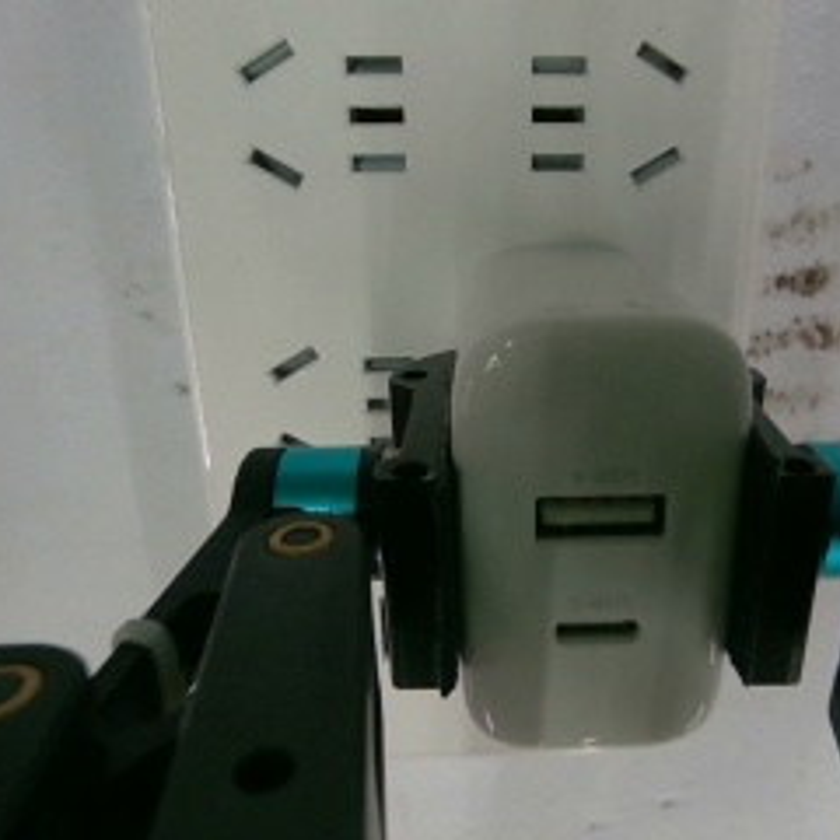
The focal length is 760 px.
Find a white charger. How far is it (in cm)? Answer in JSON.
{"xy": [603, 383], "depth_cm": 7.8}
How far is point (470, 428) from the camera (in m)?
0.080
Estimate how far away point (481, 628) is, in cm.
8.7
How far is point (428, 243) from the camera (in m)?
0.111
